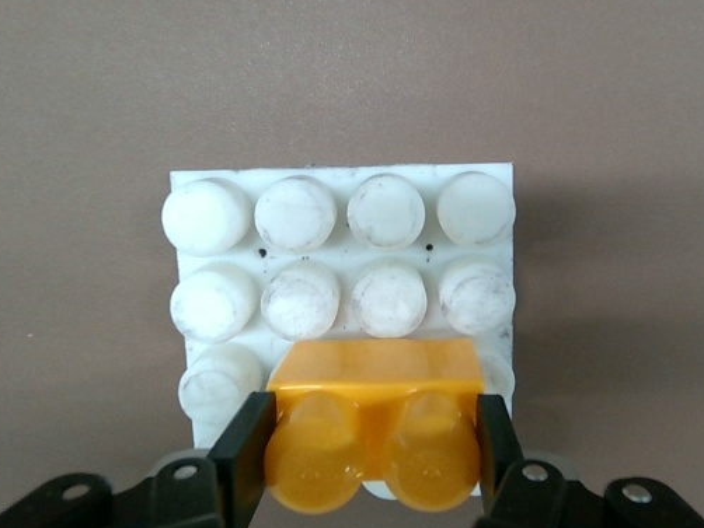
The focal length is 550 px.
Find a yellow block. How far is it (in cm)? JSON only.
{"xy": [379, 409], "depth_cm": 15.4}
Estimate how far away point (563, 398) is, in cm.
22.1
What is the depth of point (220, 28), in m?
0.190
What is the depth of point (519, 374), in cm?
21.8
